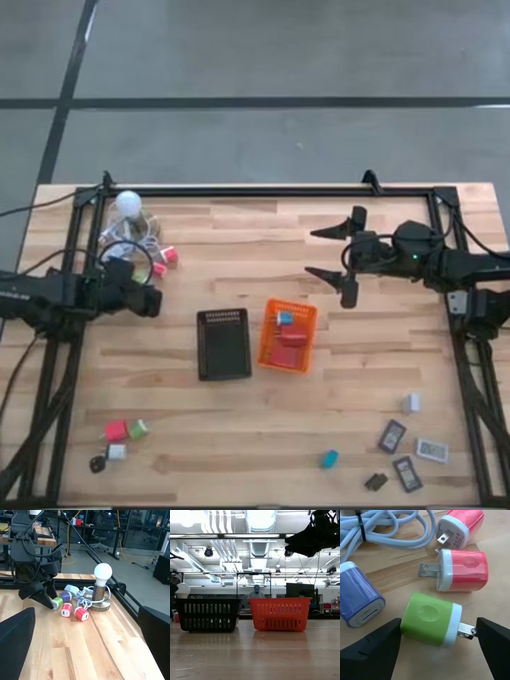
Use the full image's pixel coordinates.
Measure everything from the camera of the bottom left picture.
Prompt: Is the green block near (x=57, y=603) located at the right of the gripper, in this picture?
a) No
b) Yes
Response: a) No

